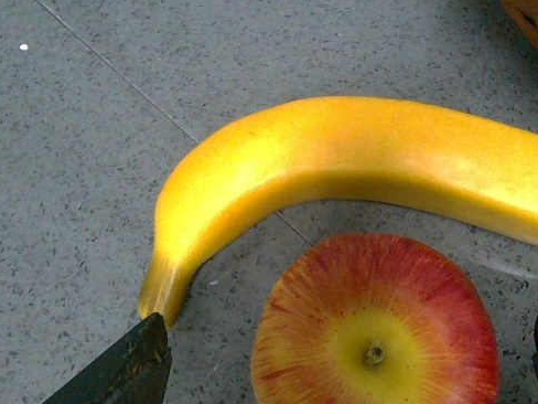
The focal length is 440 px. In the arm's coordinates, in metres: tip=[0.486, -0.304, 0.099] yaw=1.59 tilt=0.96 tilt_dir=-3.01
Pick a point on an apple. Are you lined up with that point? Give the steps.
Apple: pixel (374, 357)
Going straight down, the gripper lands at: (342, 325)
Error right in the image ~ 0.008 m
Error up in the image ~ -0.007 m
Image right, in the arm's axes = (cos(yaw), sin(yaw)) = (cos(1.59), sin(1.59)) = (-0.019, 1.000)
Image up, in the arm's axes = (-sin(yaw), cos(yaw)) = (-1.000, -0.019)
Move = error right * image right + error up * image up = 0.008 * (-0.019, 1.000) + (-0.007) * (-1.000, -0.019) = (0.007, 0.008) m
Goal = tip + move = (0.486, -0.304) + (0.007, 0.008) = (0.493, -0.296) m
Length of the move = sqrt(0.007**2 + 0.008**2) = 0.011 m
Lined up (within 0.02 m)? 0.011 < 0.02, so yes
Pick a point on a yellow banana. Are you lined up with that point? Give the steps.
Yellow banana: pixel (496, 177)
Going straight down, the gripper lands at: (342, 325)
Error right in the image ~ 0.054 m
Error up in the image ~ 0.057 m
Image right, in the arm's axes = (cos(yaw), sin(yaw)) = (cos(1.59), sin(1.59)) = (-0.019, 1.000)
Image up, in the arm's axes = (-sin(yaw), cos(yaw)) = (-1.000, -0.019)
Move = error right * image right + error up * image up = 0.054 * (-0.019, 1.000) + 0.057 * (-1.000, -0.019) = (-0.058, 0.053) m
Goal = tip + move = (0.486, -0.304) + (-0.058, 0.053) = (0.428, -0.251) m
Length of the move = sqrt((-0.058)**2 + 0.053**2) = 0.079 m
Lined up (within 0.02 m)? 0.079 >= 0.02, so no
